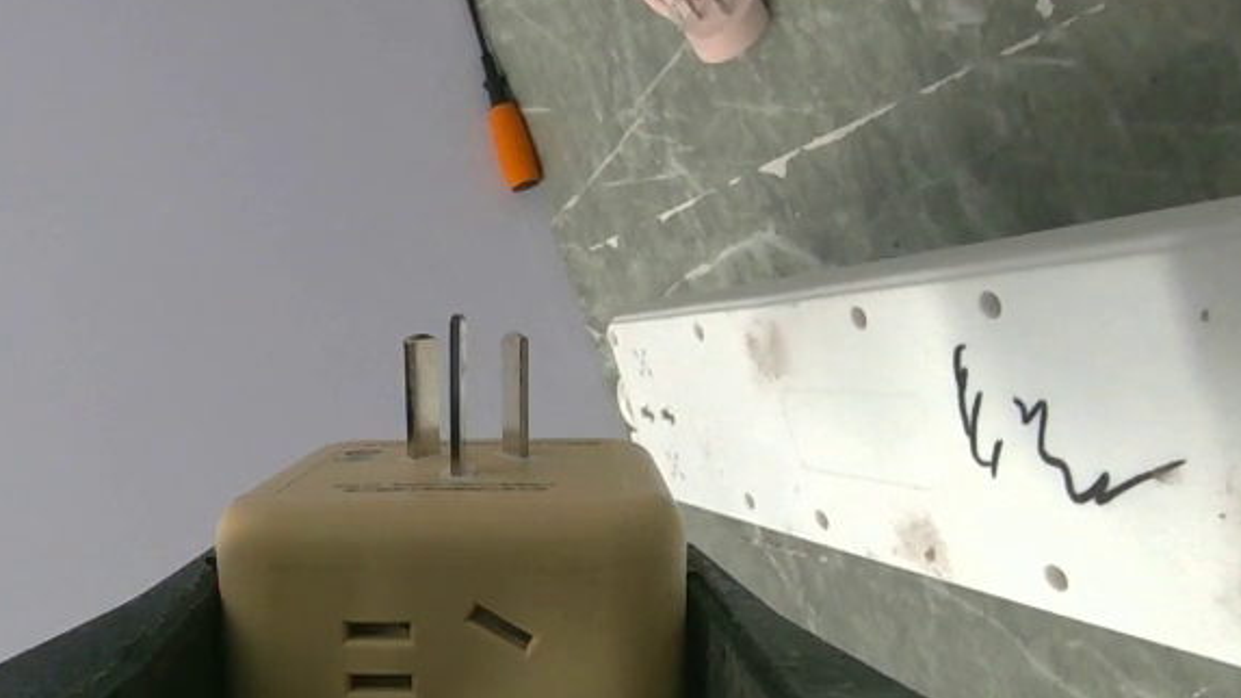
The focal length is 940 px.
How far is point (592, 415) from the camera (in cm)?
75.8
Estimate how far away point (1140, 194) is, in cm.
31.1
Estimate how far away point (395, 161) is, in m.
0.702
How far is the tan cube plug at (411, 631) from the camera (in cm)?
11.2
